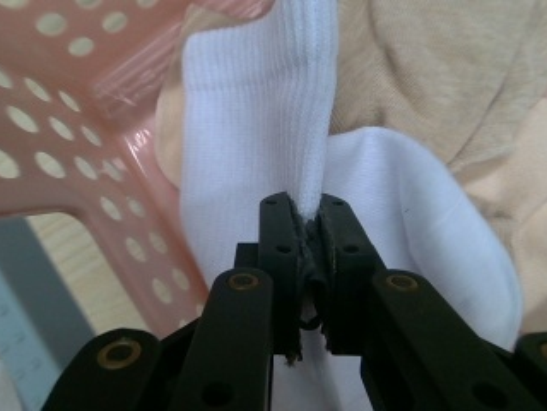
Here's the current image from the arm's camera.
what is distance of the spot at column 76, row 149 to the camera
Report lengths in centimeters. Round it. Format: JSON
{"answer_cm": 12}

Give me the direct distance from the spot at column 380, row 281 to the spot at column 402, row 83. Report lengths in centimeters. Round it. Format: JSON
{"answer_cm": 7}

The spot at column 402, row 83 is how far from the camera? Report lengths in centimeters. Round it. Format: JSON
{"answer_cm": 12}

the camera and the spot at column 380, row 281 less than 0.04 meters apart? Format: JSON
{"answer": false}

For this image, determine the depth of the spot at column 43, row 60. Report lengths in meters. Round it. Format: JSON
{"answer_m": 0.12}

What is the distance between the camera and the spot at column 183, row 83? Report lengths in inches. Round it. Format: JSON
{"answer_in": 5}

